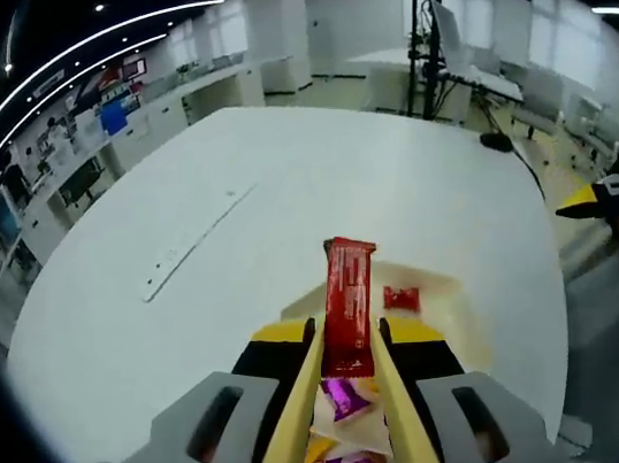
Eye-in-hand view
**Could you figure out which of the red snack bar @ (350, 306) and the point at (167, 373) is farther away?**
The point at (167, 373).

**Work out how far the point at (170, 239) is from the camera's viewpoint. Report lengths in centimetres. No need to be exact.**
40 cm.

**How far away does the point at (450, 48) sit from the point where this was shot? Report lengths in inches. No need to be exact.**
19 in.

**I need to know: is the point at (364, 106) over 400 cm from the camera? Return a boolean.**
False

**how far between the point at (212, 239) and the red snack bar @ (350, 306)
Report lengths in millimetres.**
313 mm.

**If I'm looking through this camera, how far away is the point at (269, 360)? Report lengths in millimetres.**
77 mm.

